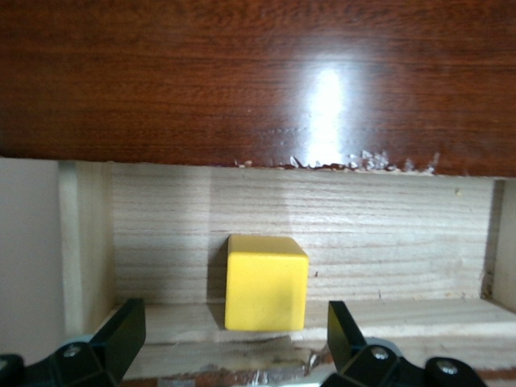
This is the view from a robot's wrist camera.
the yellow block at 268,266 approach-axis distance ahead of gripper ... 2.3 centimetres
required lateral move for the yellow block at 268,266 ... right
